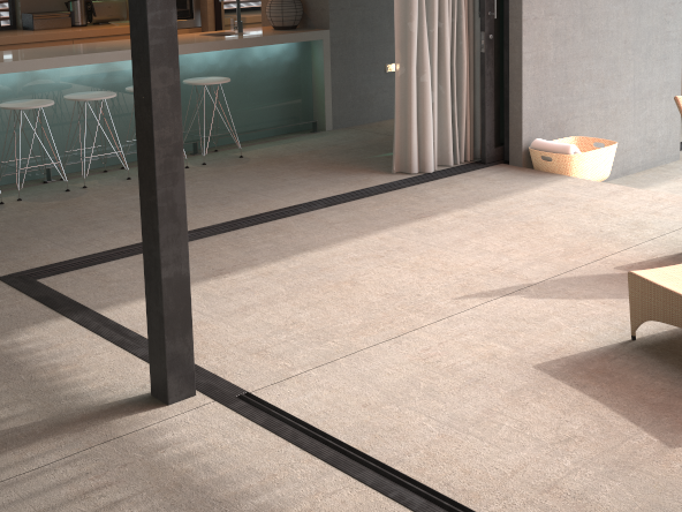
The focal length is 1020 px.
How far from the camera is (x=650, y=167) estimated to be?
28.5 feet

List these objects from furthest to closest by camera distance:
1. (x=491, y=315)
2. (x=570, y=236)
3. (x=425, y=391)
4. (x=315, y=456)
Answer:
(x=570, y=236), (x=491, y=315), (x=425, y=391), (x=315, y=456)

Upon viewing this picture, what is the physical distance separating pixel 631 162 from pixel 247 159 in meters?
3.21

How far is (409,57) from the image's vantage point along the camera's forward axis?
23.2 feet

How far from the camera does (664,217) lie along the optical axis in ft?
20.1

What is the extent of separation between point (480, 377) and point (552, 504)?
2.98 feet

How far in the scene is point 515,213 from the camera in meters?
6.31

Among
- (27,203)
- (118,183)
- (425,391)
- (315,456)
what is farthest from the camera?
(118,183)

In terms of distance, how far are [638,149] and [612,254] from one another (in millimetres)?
3314

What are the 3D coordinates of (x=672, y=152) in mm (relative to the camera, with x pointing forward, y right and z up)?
(8869, 2904, 896)

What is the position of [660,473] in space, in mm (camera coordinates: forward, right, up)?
(3356, 1012, -677)

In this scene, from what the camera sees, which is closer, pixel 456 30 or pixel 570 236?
pixel 570 236

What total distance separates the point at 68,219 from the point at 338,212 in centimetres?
168

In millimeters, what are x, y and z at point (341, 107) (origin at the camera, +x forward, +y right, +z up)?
(9092, 5, 1325)

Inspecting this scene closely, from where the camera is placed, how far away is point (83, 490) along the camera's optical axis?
3326 millimetres

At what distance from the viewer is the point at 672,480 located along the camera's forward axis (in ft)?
10.9

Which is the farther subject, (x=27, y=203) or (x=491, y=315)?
(x=27, y=203)

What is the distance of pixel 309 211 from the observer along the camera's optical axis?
256 inches

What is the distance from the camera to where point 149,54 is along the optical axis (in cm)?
348

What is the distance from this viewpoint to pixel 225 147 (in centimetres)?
846

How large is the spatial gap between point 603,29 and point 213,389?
5162 mm

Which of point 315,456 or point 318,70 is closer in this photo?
point 315,456

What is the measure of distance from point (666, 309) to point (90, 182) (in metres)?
4.52
